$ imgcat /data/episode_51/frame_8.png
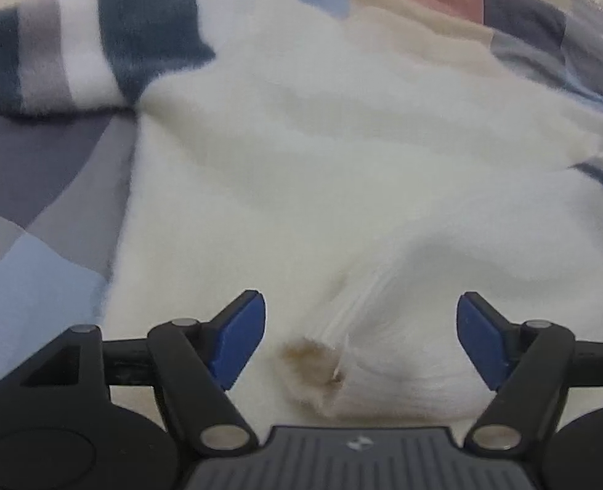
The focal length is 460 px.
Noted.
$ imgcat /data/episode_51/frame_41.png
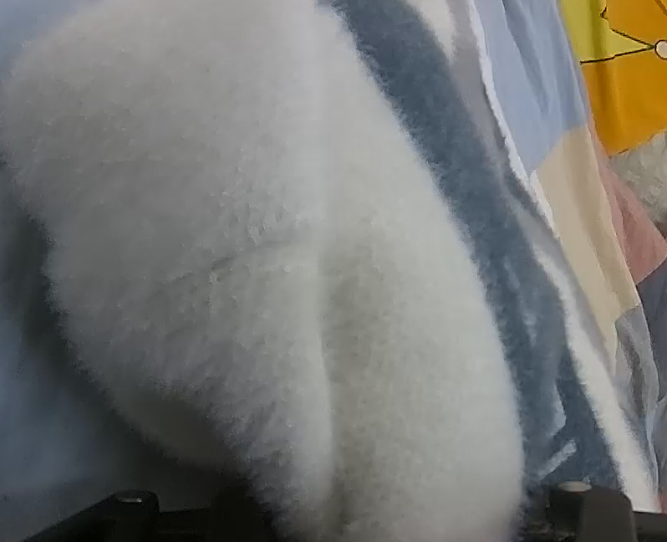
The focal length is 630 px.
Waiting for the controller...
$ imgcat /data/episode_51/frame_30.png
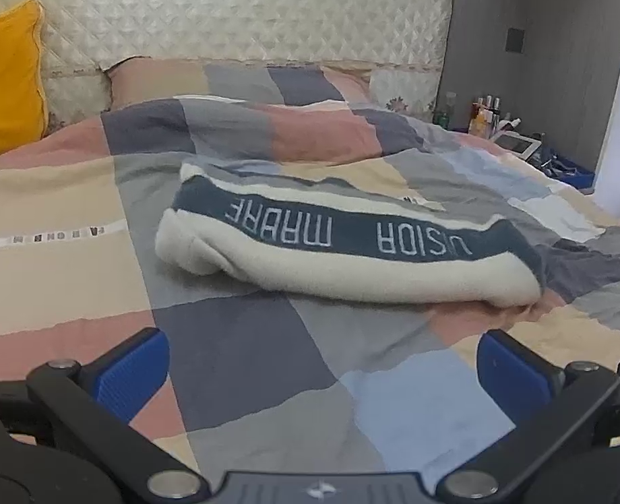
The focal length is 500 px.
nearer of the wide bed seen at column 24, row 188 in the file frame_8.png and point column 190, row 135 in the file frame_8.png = The wide bed seen at column 24, row 188 in the file frame_8.png.
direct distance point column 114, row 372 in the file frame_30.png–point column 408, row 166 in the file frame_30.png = 103.1 cm.
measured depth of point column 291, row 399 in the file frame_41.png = 9.4 cm.
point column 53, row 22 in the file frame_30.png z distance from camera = 103.3 cm.
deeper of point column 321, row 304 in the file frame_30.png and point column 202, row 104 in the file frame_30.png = Point column 202, row 104 in the file frame_30.png.
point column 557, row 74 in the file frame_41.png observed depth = 64.4 cm.
